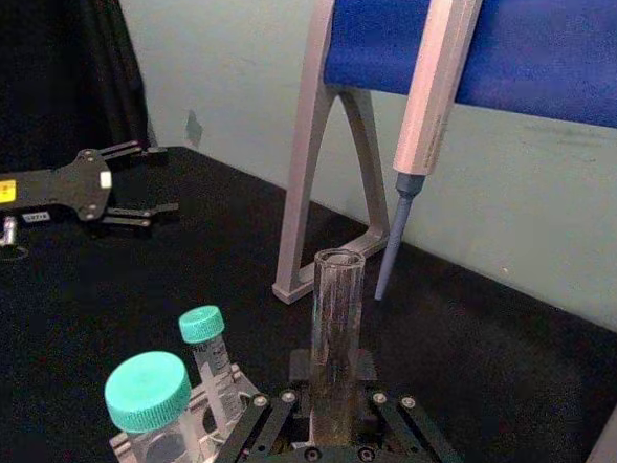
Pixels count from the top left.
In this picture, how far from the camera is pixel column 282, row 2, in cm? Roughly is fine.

Pixel column 282, row 2 sits about 51 centimeters away.

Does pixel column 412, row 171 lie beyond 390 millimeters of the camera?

no

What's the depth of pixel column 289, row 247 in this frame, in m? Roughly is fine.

0.39 meters, roughly.

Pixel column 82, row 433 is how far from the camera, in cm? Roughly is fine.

I'd estimate 29 centimeters.

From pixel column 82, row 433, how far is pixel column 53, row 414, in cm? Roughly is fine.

My estimate is 3 centimeters.

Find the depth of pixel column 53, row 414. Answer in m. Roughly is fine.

0.31 meters from the camera.

